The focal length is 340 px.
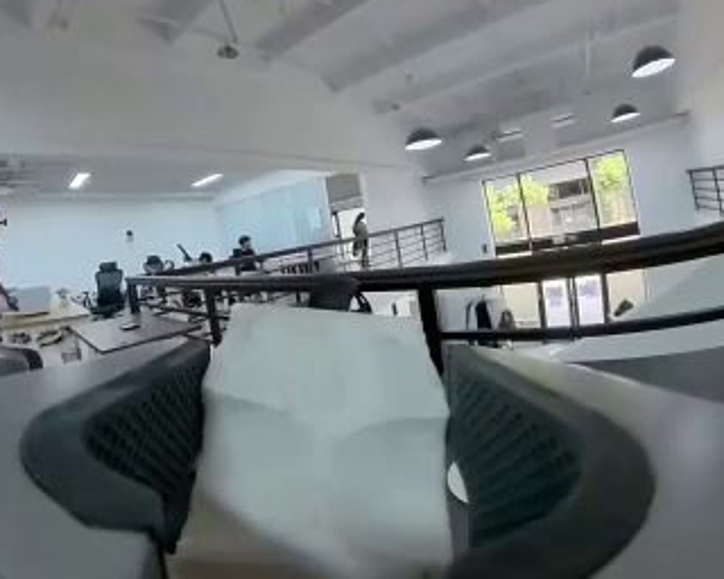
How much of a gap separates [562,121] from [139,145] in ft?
23.043

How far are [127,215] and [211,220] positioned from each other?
167.2 centimetres

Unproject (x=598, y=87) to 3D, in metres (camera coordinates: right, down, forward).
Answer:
(4.686, -3.514, 5.150)

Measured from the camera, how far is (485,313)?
825.0 centimetres

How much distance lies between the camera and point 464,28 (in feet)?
11.905

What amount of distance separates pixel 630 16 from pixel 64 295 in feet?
26.846

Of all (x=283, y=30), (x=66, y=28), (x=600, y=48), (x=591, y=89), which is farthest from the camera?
(x=591, y=89)

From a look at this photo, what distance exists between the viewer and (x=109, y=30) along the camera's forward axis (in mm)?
2272

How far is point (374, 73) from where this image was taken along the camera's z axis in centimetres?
453.0

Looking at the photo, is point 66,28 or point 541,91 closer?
point 66,28

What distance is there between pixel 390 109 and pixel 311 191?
220.6 cm

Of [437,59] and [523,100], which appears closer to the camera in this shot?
[437,59]

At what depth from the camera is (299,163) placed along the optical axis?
4.677 meters

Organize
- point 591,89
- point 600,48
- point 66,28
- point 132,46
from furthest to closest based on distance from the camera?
point 591,89
point 600,48
point 132,46
point 66,28

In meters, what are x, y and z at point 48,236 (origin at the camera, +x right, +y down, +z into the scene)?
(-5.825, -0.598, 4.968)

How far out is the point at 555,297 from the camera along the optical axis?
808.8 cm

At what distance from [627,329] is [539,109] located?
6591 mm

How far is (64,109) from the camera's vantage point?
2165 mm

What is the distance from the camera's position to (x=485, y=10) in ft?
11.081

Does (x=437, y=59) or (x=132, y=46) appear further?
(x=437, y=59)

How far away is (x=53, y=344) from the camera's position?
4.285 meters

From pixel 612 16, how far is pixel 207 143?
598.9 cm

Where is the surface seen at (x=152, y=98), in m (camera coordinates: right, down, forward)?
(-2.227, -1.900, 2.823)
